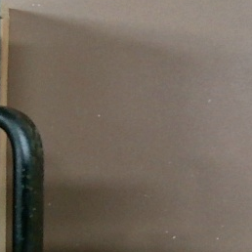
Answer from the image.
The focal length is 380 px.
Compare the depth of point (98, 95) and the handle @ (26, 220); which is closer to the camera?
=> handle @ (26, 220)
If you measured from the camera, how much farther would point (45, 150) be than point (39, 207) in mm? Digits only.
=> 163
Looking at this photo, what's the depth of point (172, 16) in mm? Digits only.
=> 285
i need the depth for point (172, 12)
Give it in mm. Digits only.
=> 285
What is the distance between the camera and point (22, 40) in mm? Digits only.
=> 304
